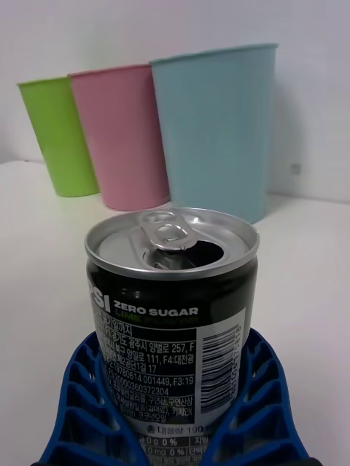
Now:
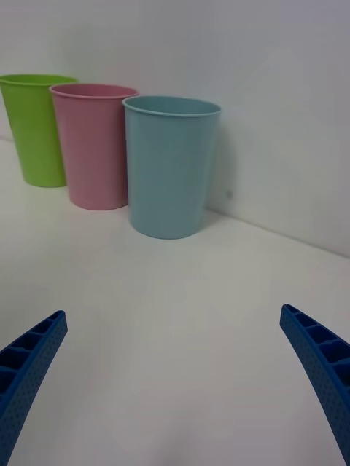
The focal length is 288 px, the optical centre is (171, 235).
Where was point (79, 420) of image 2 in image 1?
out of view
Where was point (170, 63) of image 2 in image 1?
[201, 21]
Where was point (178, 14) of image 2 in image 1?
out of view
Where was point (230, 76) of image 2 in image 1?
[280, 9]
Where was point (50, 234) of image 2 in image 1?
[81, 241]
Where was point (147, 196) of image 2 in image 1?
[192, 176]
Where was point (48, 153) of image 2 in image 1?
[76, 156]
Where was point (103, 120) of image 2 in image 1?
[130, 96]
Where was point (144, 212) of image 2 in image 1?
[190, 198]
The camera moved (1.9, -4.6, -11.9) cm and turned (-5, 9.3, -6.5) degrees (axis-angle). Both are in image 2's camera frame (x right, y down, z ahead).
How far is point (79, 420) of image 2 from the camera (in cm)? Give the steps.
Match in image 1: out of view, so can't triangulate
Depth ≈ 27.2 cm
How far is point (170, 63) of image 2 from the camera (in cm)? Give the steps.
Match in image 1: (201, 21)
Lens distortion: too large to triangulate
Depth ≈ 54.0 cm
